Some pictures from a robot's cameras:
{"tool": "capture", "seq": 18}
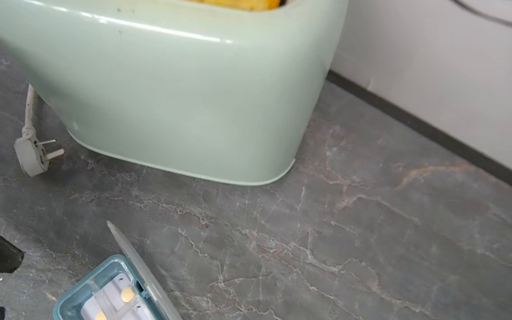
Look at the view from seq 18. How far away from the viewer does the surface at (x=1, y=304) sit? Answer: 22.5 centimeters
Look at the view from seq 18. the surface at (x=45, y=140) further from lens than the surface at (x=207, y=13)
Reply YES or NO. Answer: YES
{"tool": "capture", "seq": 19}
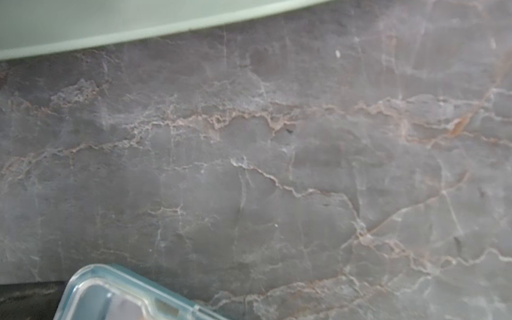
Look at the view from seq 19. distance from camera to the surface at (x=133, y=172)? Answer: 12.1 centimeters
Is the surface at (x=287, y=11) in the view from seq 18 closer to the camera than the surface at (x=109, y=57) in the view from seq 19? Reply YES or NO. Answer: NO
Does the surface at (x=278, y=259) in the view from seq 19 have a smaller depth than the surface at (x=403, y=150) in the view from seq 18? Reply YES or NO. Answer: YES
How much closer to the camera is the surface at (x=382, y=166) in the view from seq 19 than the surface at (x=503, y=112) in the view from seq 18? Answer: 18.4 centimeters
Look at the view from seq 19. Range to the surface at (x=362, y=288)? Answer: 11.7 centimeters
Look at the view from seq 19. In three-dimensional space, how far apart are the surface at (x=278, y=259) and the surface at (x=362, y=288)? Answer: 3.4 centimeters
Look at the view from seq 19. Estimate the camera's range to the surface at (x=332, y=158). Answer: 12.3 centimeters
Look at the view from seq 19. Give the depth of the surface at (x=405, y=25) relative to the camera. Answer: 13.0 centimeters
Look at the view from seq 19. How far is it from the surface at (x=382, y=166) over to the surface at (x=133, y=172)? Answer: 10.0 centimeters
